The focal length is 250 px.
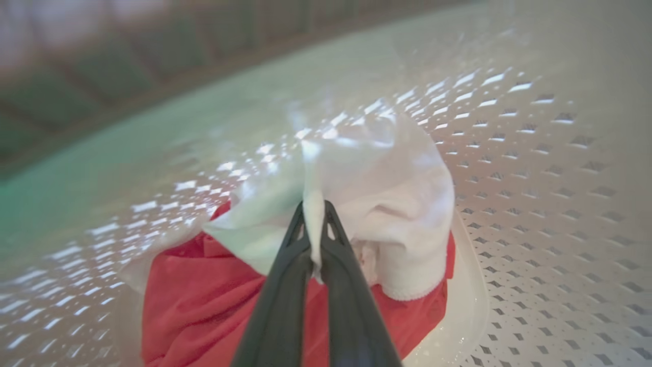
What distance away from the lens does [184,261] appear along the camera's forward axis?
0.133 meters

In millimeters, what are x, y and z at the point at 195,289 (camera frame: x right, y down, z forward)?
(-63, 56, 121)

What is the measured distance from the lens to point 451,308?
0.642 feet

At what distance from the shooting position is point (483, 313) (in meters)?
0.181

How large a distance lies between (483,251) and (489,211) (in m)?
0.035

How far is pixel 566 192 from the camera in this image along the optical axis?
0.112 meters

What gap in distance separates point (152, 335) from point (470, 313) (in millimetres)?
211

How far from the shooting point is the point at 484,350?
0.583 ft

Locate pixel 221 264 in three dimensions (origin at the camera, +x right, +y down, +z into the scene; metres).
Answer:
(-0.053, 0.046, 0.129)

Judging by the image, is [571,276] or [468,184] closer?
[571,276]

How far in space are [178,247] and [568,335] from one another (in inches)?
9.08

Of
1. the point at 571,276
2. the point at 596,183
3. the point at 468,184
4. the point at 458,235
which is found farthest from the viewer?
the point at 458,235

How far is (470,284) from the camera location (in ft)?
0.618

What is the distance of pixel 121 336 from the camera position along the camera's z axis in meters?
0.150

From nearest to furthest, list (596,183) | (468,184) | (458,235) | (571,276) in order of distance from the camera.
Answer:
1. (596,183)
2. (571,276)
3. (468,184)
4. (458,235)

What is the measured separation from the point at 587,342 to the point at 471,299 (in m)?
0.071

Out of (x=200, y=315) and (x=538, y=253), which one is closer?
(x=200, y=315)

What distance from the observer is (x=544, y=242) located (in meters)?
0.130

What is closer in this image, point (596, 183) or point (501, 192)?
point (596, 183)

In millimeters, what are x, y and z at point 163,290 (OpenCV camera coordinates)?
(-81, 59, 125)

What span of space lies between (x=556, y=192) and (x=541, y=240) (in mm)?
32

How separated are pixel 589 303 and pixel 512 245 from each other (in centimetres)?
4.3

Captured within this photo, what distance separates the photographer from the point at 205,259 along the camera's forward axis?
0.132 meters
